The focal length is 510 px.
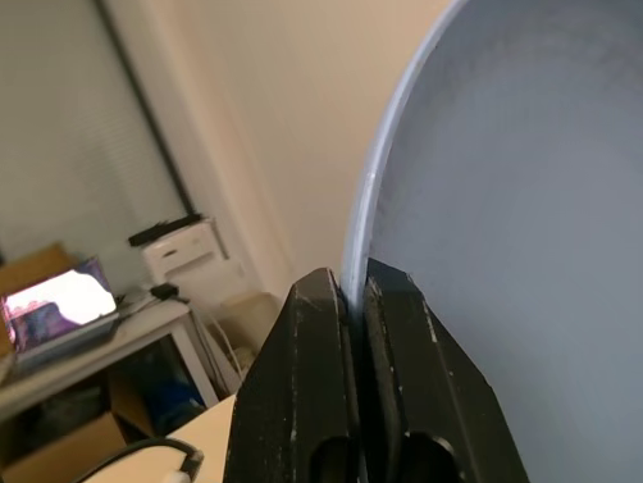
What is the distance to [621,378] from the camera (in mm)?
153

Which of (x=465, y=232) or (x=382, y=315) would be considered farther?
(x=465, y=232)

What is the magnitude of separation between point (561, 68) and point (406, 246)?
0.244 feet

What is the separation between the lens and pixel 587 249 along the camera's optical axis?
0.492 ft

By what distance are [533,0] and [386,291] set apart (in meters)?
0.090

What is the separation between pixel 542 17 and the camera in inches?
5.11

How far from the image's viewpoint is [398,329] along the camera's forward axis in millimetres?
72

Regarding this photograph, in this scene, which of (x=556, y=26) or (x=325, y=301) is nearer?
(x=325, y=301)

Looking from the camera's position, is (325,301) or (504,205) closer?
(325,301)

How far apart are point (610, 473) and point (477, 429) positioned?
4.48 inches

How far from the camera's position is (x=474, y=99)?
0.411 ft

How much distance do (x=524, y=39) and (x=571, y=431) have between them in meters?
0.105

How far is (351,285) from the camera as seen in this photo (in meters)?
0.082

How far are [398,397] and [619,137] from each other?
13.6 centimetres

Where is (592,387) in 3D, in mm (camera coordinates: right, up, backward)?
(77, -42, -146)

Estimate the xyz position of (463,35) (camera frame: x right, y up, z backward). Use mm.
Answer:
(31, 45, -113)

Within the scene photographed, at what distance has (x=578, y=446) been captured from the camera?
14.1cm

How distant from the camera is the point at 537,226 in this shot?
140mm

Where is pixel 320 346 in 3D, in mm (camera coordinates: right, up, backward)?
(0, -14, -69)

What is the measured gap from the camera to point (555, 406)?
13.7 cm
